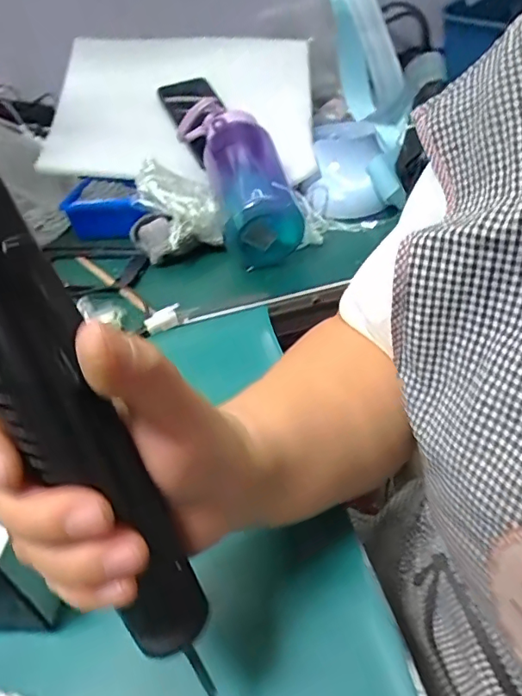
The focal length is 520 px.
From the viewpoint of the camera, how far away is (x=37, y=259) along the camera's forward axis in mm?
172

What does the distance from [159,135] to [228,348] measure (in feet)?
1.978

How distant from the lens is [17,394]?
16.9cm

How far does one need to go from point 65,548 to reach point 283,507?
118 millimetres

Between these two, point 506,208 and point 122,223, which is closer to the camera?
point 506,208

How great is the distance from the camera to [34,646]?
0.293 metres

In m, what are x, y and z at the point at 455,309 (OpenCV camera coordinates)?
(0.098, -0.019, 0.260)

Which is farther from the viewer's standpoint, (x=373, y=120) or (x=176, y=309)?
(x=373, y=120)

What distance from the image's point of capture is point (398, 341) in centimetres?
28.7

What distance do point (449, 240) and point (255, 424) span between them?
5.02 inches

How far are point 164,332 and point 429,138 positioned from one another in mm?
298

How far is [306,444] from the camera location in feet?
0.859

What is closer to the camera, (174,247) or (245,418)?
(245,418)

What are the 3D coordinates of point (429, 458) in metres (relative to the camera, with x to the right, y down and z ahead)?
(0.093, 0.061, 0.287)

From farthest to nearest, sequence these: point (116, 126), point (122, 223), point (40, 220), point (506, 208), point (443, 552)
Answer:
point (116, 126)
point (40, 220)
point (122, 223)
point (443, 552)
point (506, 208)

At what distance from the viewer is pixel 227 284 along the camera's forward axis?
0.552 meters

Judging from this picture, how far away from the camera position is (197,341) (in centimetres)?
51.3

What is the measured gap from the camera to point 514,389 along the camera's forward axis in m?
0.236

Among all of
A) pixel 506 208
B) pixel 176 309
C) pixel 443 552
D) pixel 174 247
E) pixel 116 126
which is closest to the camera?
pixel 506 208

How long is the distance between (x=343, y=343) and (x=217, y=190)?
1.092ft

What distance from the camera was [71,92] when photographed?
0.647 meters

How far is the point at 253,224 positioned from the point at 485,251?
12.23 inches

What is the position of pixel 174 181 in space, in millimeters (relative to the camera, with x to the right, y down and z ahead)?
(-99, -191, 594)
